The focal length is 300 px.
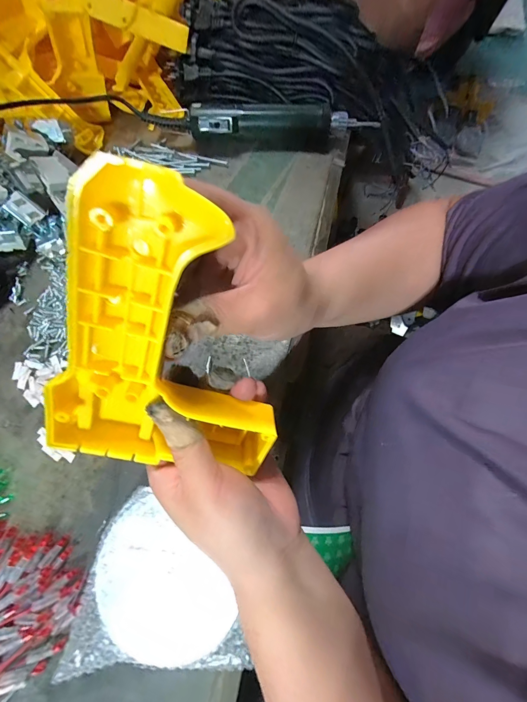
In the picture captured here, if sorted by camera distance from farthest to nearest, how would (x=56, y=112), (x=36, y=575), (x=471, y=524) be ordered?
(x=56, y=112), (x=36, y=575), (x=471, y=524)

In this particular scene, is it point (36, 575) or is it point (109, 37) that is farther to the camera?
point (109, 37)

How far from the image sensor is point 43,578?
23.9 centimetres

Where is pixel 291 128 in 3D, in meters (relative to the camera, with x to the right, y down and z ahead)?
(0.037, -0.294, 0.391)

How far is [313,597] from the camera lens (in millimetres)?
179

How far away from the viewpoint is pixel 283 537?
0.176 meters

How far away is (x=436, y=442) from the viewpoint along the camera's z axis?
0.182 m

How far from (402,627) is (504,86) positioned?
283.8cm

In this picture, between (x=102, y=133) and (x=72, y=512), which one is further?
(x=102, y=133)

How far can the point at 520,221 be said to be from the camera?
20.8 cm

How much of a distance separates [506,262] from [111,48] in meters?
0.554

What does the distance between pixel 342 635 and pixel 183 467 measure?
144 mm

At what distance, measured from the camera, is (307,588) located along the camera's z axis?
17.9 centimetres

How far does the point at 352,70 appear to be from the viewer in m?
0.401

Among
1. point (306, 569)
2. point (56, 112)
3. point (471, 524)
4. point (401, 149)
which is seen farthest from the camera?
point (401, 149)

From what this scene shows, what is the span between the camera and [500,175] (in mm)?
1569

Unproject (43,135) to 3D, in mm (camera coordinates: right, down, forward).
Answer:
(-254, -250, 343)

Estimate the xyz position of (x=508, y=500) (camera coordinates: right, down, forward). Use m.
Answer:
(0.124, 0.075, 0.150)

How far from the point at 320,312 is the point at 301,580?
17.0 cm

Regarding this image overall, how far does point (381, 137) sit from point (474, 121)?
4.802 ft

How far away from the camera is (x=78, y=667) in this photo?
201 millimetres

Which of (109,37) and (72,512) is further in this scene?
(109,37)

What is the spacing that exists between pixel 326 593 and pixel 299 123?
1.614 feet
